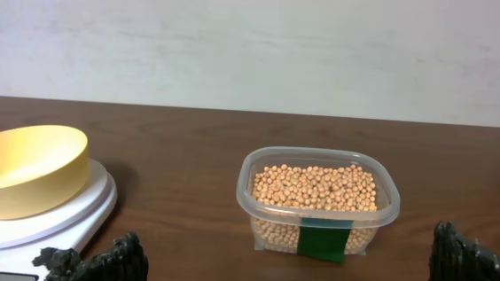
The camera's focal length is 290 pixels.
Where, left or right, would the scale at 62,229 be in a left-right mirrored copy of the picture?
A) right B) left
A
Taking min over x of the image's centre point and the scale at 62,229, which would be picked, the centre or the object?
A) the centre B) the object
B
